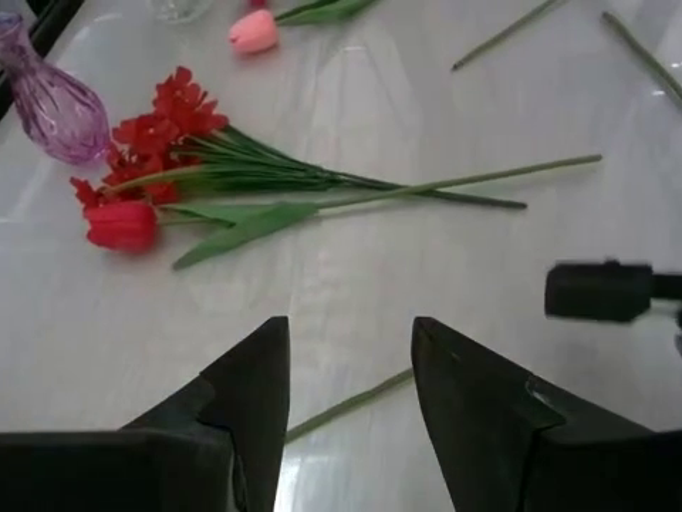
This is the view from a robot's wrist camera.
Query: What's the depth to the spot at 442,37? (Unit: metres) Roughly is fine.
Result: 0.40
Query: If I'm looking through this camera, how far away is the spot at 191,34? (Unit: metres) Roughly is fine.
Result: 0.46
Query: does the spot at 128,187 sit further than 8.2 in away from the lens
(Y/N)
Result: Y
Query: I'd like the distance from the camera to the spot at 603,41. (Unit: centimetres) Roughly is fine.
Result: 37
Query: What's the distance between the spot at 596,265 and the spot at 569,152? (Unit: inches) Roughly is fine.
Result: 7
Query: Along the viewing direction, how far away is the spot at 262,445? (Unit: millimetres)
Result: 73
